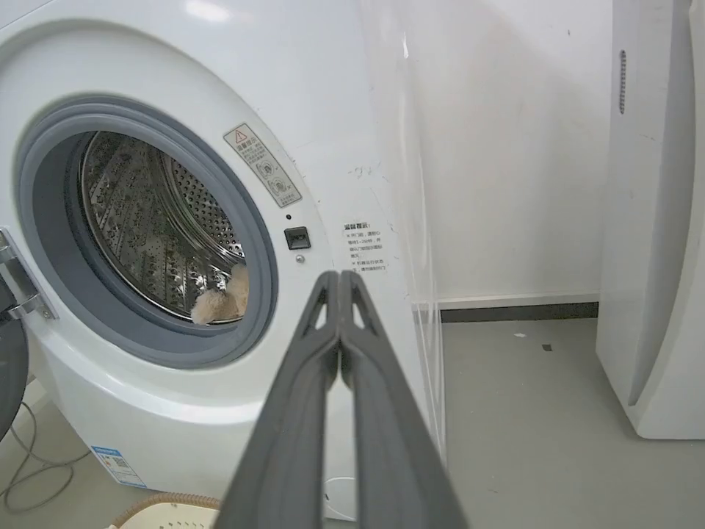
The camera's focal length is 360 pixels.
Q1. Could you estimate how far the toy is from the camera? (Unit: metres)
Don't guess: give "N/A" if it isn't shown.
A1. 0.557 m

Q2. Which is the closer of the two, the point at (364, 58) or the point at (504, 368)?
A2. The point at (364, 58)

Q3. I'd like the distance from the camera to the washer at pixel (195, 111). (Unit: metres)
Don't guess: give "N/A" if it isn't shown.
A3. 0.308 m

